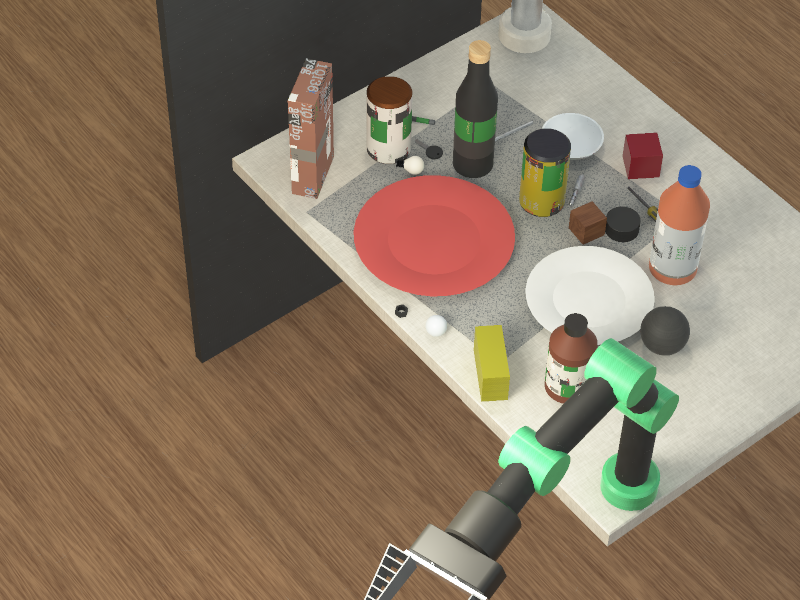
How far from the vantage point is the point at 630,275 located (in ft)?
8.849

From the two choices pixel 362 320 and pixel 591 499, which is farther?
pixel 362 320

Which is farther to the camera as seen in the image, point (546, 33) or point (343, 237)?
point (546, 33)

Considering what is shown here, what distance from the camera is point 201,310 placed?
129.63 inches

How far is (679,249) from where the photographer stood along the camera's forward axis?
264.3cm

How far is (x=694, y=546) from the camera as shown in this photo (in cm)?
316.8

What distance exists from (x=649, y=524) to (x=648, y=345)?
67.9 cm

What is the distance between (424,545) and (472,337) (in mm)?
523

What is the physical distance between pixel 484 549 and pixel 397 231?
0.722 m

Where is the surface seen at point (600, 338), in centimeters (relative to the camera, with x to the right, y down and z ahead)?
(27.2, 5.2, 262.3)

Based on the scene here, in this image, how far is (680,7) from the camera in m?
4.005

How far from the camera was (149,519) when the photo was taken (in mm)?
3188

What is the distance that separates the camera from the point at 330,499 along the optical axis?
10.556ft

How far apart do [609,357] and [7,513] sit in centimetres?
136.6

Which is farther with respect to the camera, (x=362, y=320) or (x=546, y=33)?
(x=362, y=320)

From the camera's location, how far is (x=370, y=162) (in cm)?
284.6

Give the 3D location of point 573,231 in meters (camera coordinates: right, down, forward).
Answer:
(0.247, -0.098, 2.757)
